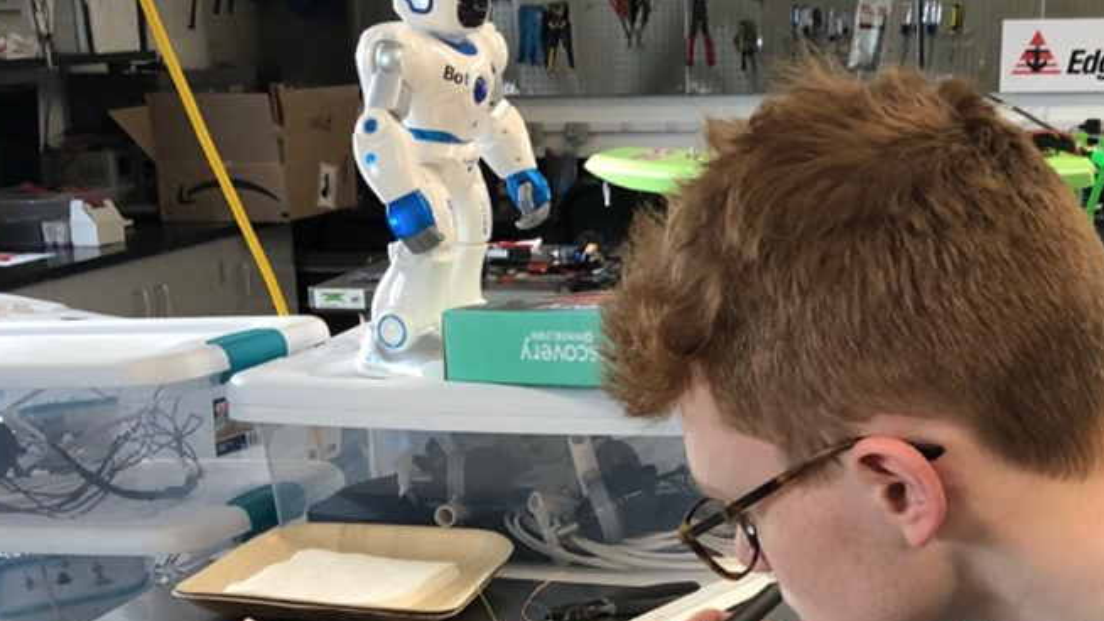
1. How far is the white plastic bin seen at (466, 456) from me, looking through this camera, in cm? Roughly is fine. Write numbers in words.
two hundred four centimetres
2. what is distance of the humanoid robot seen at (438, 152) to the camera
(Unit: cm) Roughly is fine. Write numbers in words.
two hundred centimetres
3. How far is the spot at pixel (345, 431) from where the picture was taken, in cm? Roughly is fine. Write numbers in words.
two hundred four centimetres
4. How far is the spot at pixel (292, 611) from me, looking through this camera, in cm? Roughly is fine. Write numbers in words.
one hundred eighty-six centimetres
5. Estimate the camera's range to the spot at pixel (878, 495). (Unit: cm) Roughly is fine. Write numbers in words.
one hundred twenty-three centimetres
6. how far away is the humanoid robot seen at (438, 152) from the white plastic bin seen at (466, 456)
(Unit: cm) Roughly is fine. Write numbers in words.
twenty-four centimetres
